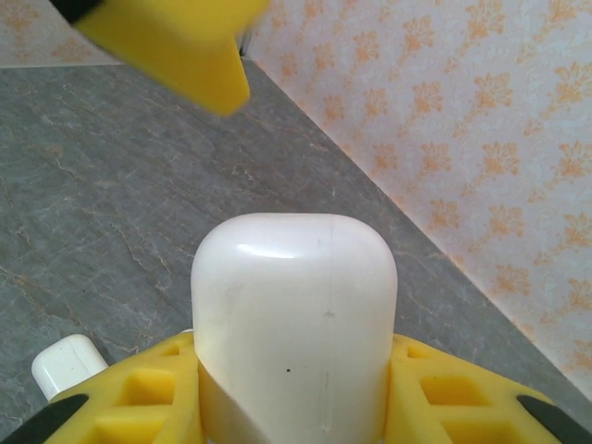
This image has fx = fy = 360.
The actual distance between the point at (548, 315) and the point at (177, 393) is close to 62.0 centimetres.
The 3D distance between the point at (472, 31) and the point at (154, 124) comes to 47.0 centimetres.
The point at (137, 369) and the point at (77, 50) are 72.5 centimetres apart.
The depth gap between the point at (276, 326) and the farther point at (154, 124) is 46.4 centimetres.
